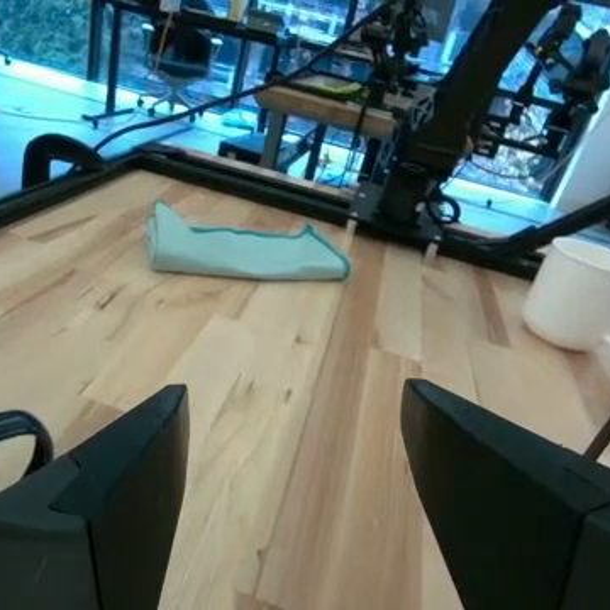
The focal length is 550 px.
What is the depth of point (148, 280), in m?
0.493
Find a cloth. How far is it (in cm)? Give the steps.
Position in the image: (205, 251)
Edges: (148, 234), (348, 259)
Size in pixels = √((348 - 148)² + (259 - 234)²) = 202 px
True size ≈ 20.9 cm
Depth = focal length × true size / size in pixels = 550 × 20.9 / 202 = 56.9 cm
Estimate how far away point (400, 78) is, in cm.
198.7
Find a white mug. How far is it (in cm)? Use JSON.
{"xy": [585, 288], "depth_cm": 50.9}
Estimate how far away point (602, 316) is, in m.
0.516
